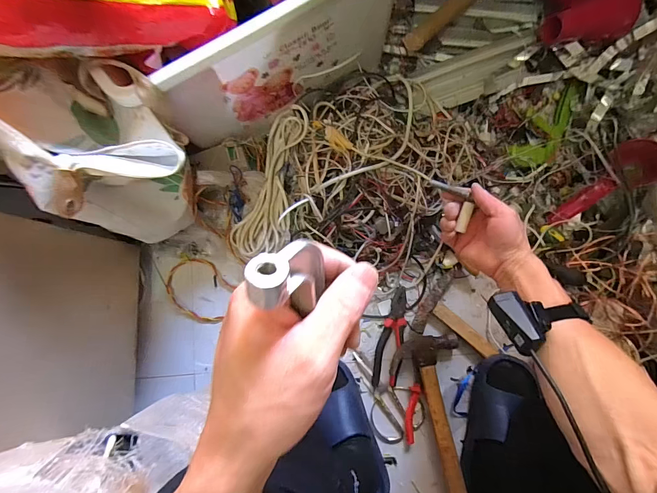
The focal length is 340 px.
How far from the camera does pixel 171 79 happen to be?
0.479 m

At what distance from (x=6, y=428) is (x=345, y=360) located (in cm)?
53.2

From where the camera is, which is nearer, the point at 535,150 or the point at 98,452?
the point at 98,452

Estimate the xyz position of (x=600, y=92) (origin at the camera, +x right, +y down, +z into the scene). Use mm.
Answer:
(521, -295, 649)

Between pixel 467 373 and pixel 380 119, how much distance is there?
1.721 feet

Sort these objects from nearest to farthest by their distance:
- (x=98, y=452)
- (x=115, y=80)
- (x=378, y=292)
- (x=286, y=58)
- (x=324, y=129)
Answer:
(x=98, y=452) < (x=115, y=80) < (x=286, y=58) < (x=324, y=129) < (x=378, y=292)

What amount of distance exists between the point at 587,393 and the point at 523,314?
8.9cm

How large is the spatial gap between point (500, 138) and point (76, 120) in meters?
0.753

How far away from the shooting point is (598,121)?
25.71 inches

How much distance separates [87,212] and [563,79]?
0.885m

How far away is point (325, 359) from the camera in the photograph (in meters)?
0.169

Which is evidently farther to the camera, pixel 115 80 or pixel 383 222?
pixel 383 222

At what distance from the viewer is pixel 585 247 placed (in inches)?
25.00

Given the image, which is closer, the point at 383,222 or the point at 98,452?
the point at 98,452

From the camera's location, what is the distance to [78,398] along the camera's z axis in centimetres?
59.3

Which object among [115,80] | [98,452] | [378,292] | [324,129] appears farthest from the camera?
[378,292]

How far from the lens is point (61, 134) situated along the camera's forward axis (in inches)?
18.19

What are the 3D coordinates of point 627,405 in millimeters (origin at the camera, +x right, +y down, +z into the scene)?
(274, 146, 310)

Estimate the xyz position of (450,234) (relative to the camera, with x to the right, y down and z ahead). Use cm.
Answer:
(17.6, -1.8, 48.9)

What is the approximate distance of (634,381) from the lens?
0.320m

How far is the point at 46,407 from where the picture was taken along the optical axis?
540 millimetres

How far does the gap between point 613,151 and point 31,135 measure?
942mm

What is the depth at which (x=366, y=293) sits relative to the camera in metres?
0.190
